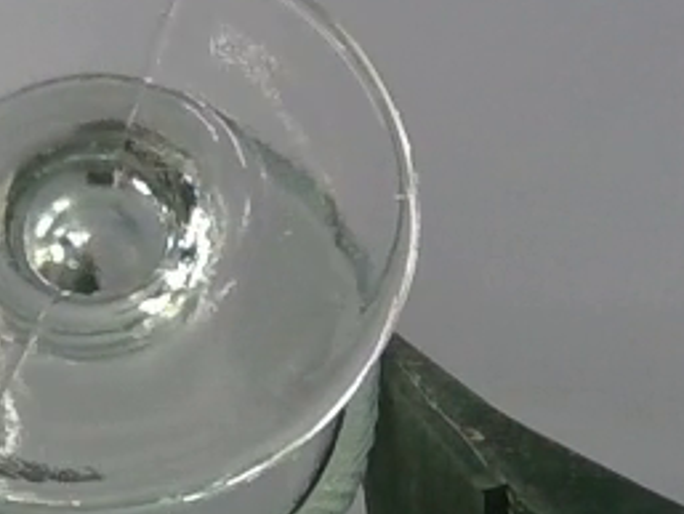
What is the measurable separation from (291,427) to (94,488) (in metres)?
0.017

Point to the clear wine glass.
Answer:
(94, 246)

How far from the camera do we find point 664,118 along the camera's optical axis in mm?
606

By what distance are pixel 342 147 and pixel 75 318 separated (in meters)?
0.028

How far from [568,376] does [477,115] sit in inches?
6.43

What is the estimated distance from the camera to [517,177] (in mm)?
597

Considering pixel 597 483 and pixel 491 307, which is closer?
pixel 597 483

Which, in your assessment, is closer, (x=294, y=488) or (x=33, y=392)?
(x=33, y=392)

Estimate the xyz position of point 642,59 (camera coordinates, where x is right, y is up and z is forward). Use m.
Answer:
(0.159, 0.107, 0.595)

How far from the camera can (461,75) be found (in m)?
0.576

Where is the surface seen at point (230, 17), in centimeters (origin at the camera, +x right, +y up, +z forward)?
(-1.0, 2.2, 9.5)

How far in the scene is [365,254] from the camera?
0.311ft

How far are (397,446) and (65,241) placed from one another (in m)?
0.053

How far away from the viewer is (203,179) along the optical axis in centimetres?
9.3

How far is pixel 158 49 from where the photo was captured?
9.4cm

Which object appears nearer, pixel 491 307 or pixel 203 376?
pixel 203 376

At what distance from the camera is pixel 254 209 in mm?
93

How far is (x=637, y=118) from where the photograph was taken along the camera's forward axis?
1.978 ft
